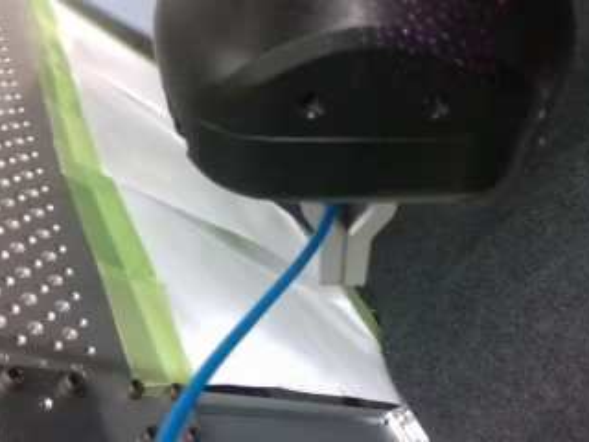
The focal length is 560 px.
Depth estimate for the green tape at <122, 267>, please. Approx. 388 mm
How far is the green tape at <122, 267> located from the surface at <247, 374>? Approx. 118 mm
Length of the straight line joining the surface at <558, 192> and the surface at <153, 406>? Approx. 446 mm
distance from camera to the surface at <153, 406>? Approx. 308 mm
